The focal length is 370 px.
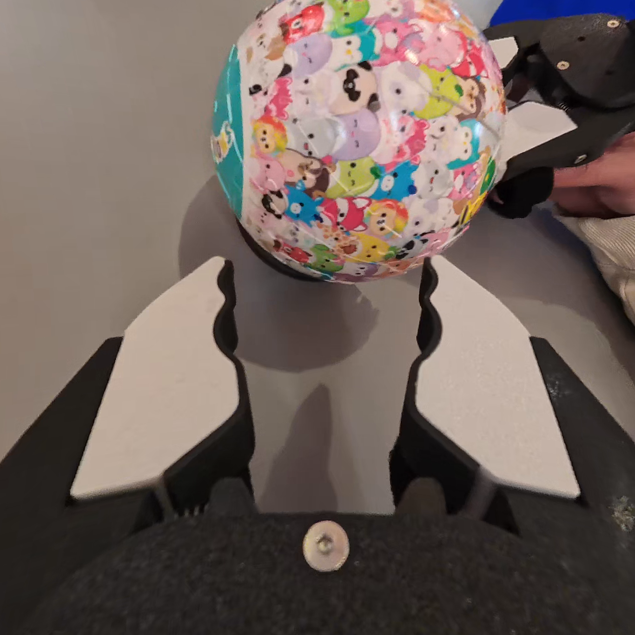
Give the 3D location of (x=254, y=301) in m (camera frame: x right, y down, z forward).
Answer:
(-0.035, -0.010, 0.210)

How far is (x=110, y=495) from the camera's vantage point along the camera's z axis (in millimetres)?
63

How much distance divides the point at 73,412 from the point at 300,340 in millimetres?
144

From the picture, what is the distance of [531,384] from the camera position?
0.252 feet

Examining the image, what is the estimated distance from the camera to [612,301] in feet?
1.044

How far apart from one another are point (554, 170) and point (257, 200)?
0.185 metres

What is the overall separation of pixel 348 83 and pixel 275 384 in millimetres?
146

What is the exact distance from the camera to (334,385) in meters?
0.214

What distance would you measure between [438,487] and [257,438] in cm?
14.6

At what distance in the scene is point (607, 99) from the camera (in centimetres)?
17.2

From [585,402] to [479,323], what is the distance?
0.027 m

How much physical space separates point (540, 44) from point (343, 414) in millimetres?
234

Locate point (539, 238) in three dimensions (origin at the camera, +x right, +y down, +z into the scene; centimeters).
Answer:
(18.9, -6.8, 30.5)

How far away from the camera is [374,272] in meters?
0.155

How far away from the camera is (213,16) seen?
0.245m

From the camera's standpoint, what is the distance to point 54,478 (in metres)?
0.065

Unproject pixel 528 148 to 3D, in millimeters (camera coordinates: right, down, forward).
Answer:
(106, -85, 177)

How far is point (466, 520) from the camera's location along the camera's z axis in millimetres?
53
